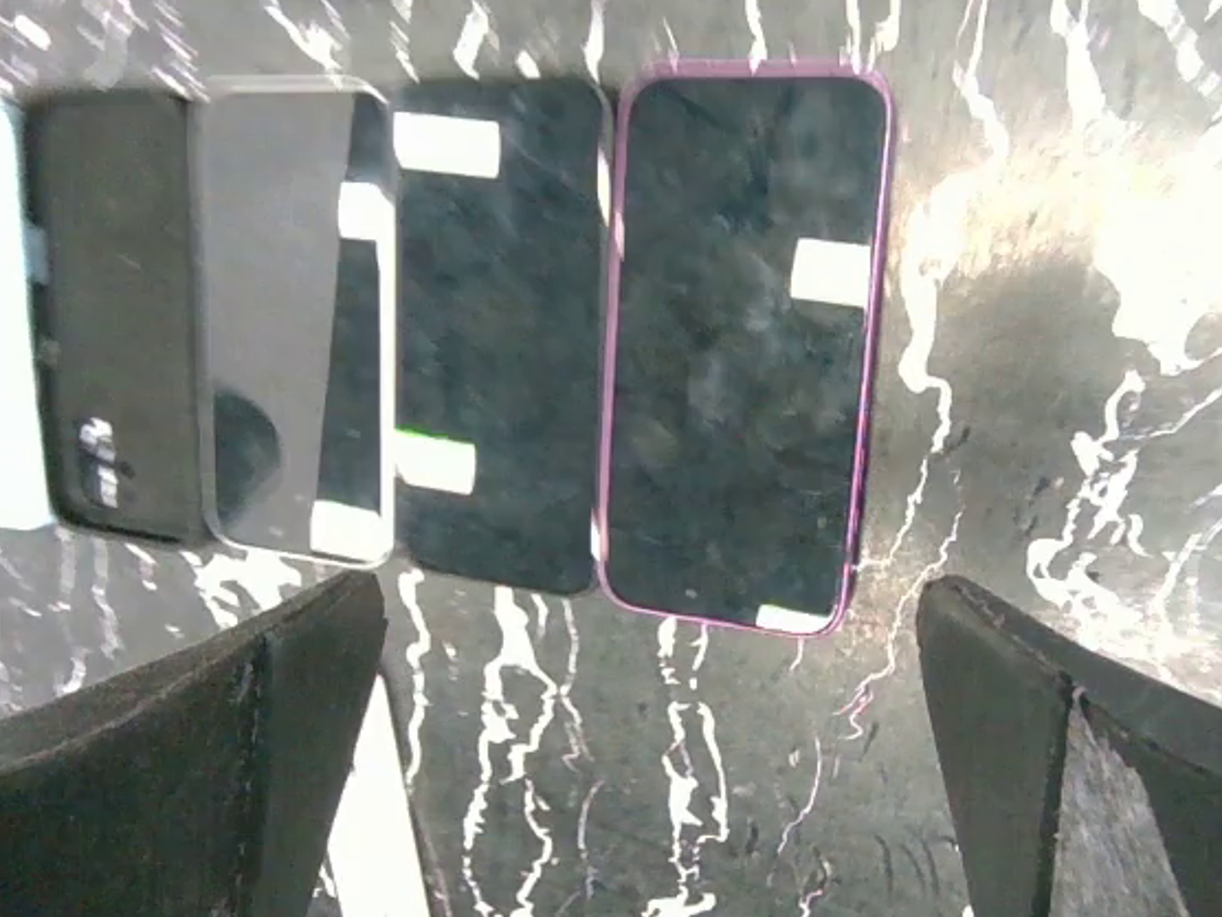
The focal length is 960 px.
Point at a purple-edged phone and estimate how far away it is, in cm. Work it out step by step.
Pixel: (754, 144)
Edges: (723, 625), (760, 66)
Size in pixels = √((760 - 723)² + (625 - 66)²) = 560 px
Real size ≈ 15.1 cm
Depth = focal length · real size / size in pixels = 960 · 15.1 / 560 = 25.9 cm
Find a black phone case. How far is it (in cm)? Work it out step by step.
Pixel: (108, 137)
Edges: (106, 93), (128, 535)
Size in pixels = √((128 - 106)² + (535 - 93)²) = 443 px
Real size ≈ 15.0 cm
Depth = focal length · real size / size in pixels = 960 · 15.0 / 443 = 32.5 cm
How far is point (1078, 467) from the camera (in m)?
0.237
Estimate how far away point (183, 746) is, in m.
0.091
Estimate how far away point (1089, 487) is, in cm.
23.8
